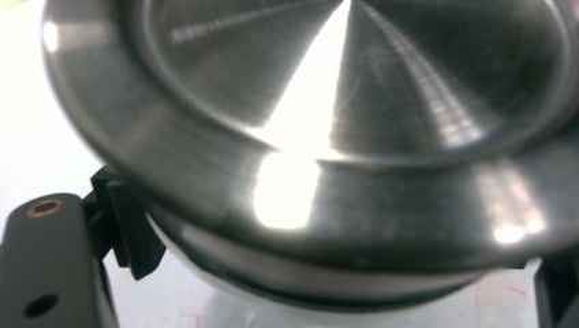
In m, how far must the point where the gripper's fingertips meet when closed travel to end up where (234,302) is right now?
0.084

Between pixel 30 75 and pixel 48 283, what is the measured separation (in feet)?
0.753

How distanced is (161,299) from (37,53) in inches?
8.28

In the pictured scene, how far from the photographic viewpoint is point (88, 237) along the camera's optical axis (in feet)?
0.200

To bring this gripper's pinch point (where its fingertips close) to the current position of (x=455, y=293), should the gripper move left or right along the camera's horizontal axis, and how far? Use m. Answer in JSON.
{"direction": "right", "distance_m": 0.076}

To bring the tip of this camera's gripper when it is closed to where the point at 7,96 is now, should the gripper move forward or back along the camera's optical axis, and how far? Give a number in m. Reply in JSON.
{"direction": "forward", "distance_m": 0.092}

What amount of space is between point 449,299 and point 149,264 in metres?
0.138

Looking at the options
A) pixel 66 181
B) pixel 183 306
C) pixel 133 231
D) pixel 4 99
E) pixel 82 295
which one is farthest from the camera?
pixel 4 99

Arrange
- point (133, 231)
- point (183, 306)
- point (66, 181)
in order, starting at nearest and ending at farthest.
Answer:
point (133, 231)
point (183, 306)
point (66, 181)

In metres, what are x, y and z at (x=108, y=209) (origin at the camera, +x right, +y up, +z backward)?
(-0.046, -0.012, -0.075)

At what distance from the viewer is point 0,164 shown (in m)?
0.174

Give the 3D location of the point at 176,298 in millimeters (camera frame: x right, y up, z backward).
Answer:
(-54, -64, -141)

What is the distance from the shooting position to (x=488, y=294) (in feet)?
0.479

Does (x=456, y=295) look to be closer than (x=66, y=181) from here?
Yes

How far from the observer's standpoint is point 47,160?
0.577 ft

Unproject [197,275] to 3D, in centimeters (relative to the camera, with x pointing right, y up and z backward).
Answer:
(-4.4, -5.3, -14.0)

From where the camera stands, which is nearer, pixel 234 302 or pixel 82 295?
pixel 82 295

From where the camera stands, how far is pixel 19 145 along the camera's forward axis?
0.181 meters

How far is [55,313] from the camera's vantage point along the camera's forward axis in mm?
46

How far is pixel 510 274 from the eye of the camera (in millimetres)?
151

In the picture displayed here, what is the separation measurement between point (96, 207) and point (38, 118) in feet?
0.554

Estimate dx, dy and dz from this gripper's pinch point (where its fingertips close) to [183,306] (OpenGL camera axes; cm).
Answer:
(-5.5, -7.2, -3.2)

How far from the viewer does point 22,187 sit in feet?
0.548

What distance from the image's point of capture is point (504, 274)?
15.1 centimetres

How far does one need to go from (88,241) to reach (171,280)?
0.096 m

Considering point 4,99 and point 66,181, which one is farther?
point 4,99
